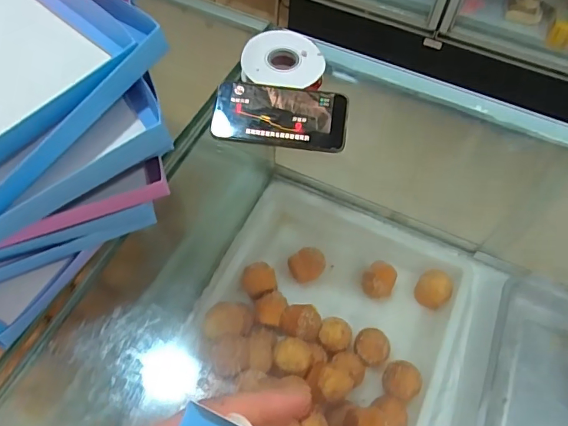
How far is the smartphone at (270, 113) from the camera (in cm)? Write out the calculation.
Edge pixels: (214, 108), (346, 124)
Real size parallel to the image plane ≈ 16.2 cm
Size in pixels = sqrt((346 - 214)^2 + (124 - 108)^2) = 133 px
Focal length ≈ 470 px
Distance from the camera = focal length * real size / size in pixels = 470 * 16.2 / 133 = 57.2 cm
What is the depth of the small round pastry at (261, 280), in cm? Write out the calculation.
Edge pixels: (242, 287), (274, 271)
Real size parallel to the image plane ≈ 6.3 cm
Size in pixels = sqrt((274 - 242)^2 + (287 - 271)^2) = 36 px
Distance from the camera = focal length * real size / size in pixels = 470 * 6.3 / 36 = 82.2 cm
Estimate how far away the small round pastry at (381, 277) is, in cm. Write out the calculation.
Edge pixels: (379, 260), (379, 299)
Real size parallel to the image plane ≈ 6.7 cm
Size in pixels = 299 - 260 = 39 px
Distance from the camera = focal length * real size / size in pixels = 470 * 6.7 / 39 = 80.7 cm
